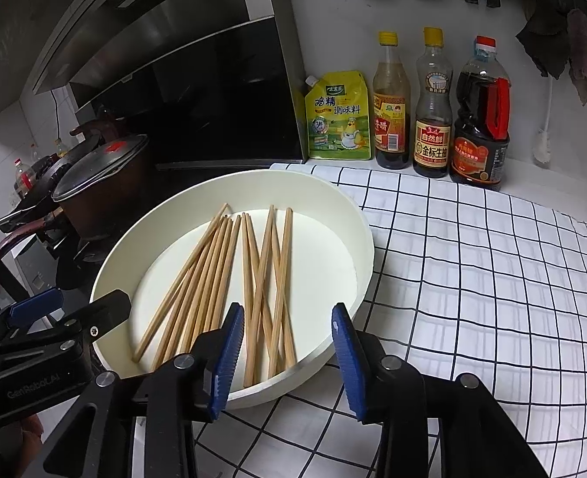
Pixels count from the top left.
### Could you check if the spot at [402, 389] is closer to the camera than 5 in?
Yes

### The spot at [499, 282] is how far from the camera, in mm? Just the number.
242

